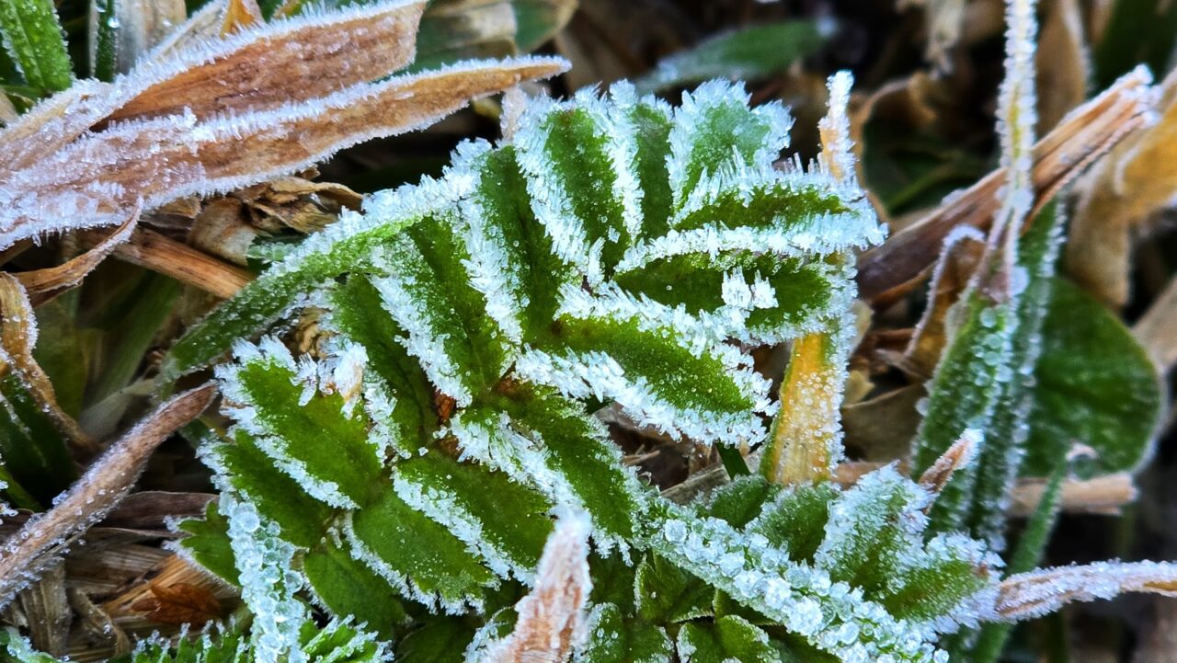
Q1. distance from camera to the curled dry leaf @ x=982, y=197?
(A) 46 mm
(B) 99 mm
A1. B

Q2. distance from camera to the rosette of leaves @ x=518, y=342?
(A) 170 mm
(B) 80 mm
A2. B

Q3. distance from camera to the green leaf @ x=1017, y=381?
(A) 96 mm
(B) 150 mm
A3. A

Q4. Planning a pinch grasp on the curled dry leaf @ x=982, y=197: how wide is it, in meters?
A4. 0.004 m.

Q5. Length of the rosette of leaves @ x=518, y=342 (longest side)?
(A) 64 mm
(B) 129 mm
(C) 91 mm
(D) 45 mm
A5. D

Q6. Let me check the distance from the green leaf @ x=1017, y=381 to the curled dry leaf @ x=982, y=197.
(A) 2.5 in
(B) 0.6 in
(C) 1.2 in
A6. B

